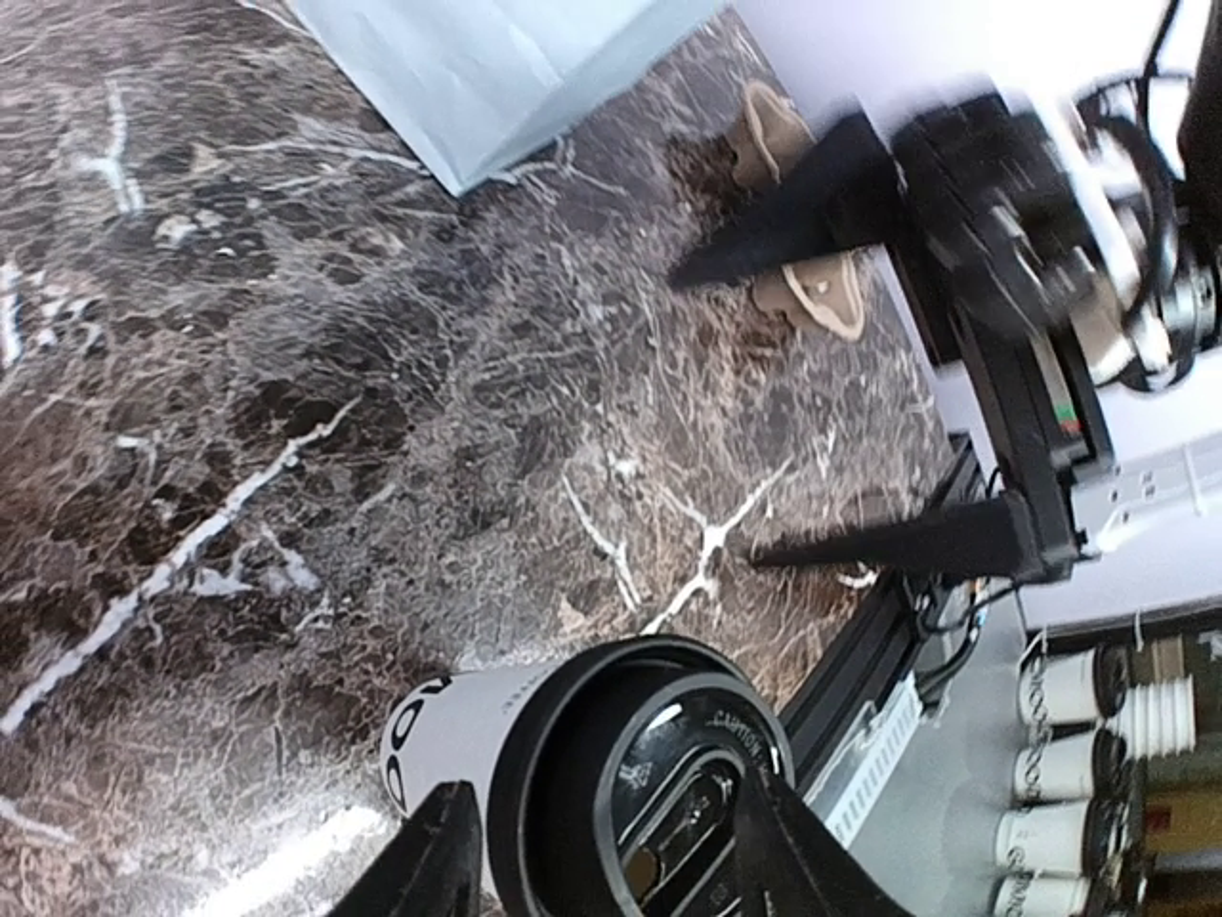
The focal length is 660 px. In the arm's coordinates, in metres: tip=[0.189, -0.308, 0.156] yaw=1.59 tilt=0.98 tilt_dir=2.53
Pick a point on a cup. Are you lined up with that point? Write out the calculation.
Cup: at (604, 759)
Where the gripper would land if it went straight down: (328, 726)
Error right in the image ≈ 0.017 m
Error up in the image ≈ 0.004 m
Image right, in the arm's axes = (cos(yaw), sin(yaw)) = (cos(1.59), sin(1.59)) = (-0.019, 1.000)
Image up, in the arm's axes = (-sin(yaw), cos(yaw)) = (-1.000, -0.019)
Move = error right × image right + error up × image up = 0.017 × (-0.019, 1.000) + 0.004 × (-1.000, -0.019) = (-0.004, 0.017) m
Target = tip + move = (0.189, -0.308) + (-0.004, 0.017) = (0.185, -0.291) m
Length of the move = √((-0.004)² + 0.017²) = 0.017 m
Lined up (within 0.02 m)? 0.017 < 0.02, so yes
